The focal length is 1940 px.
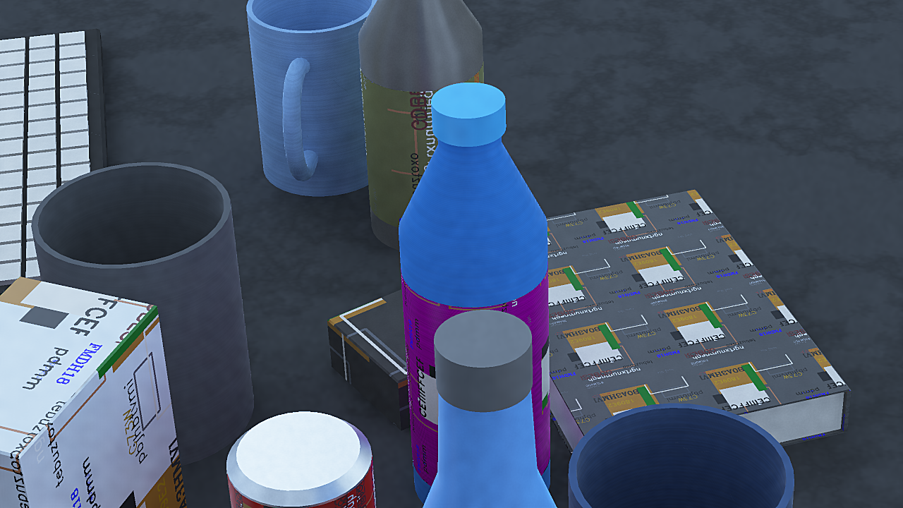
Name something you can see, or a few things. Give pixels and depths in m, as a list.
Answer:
- mug (176,283): 0.858 m

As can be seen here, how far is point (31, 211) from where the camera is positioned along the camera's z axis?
1.072 meters

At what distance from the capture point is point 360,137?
1.095m

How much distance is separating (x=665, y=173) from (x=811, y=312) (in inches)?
6.06

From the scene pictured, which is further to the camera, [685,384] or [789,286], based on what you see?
[789,286]

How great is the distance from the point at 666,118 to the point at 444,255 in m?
0.403

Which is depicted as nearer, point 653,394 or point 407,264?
point 407,264

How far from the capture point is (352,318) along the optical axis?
37.52 inches

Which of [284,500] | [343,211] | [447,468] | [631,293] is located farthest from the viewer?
[343,211]

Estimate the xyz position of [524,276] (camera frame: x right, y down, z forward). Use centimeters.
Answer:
(3.0, 0.9, 80.4)

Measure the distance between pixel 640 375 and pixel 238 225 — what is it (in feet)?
0.914

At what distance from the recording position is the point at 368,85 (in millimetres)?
1013

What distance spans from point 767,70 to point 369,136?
30.3cm

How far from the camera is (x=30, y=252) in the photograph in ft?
3.402

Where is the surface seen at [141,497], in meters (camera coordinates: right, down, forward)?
(-0.120, 0.095, 0.755)

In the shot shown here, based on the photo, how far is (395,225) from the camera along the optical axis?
41.27 inches

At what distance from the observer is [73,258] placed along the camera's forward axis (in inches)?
36.37

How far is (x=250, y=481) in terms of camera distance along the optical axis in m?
0.692
